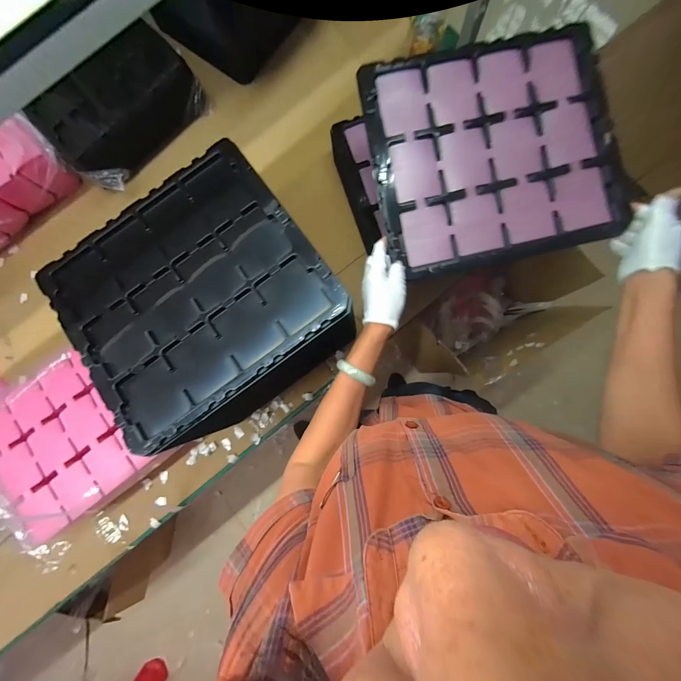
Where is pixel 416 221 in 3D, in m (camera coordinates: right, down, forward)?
(0.126, -0.196, 0.479)

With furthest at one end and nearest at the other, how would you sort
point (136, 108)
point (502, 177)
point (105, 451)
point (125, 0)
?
point (136, 108), point (105, 451), point (502, 177), point (125, 0)

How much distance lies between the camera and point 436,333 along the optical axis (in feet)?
3.277

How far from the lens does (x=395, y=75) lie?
464mm

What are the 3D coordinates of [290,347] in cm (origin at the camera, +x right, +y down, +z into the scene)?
(-7.0, 1.1, 40.8)

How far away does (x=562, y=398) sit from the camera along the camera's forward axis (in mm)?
1321

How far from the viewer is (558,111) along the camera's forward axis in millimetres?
462

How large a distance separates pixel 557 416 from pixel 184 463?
1550 millimetres

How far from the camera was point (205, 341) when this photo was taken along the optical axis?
44.1cm

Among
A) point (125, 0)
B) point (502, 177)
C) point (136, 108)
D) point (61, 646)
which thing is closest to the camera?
point (125, 0)

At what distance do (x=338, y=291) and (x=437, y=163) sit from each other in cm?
27.9

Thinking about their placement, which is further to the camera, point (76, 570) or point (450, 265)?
point (76, 570)

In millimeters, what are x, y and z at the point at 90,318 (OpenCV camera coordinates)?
(-379, -34, 440)

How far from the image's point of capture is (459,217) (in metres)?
0.473

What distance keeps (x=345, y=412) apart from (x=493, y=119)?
1.709 ft

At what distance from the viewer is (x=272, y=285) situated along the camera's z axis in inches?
16.94

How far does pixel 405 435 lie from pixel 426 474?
0.151 ft

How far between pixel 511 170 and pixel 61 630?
3018 millimetres

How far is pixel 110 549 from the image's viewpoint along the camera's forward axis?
733 mm

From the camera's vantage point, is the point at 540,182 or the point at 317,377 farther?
the point at 317,377

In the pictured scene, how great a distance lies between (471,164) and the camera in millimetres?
468

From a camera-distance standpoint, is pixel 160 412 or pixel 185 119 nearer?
pixel 160 412

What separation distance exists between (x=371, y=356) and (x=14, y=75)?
1.631 feet
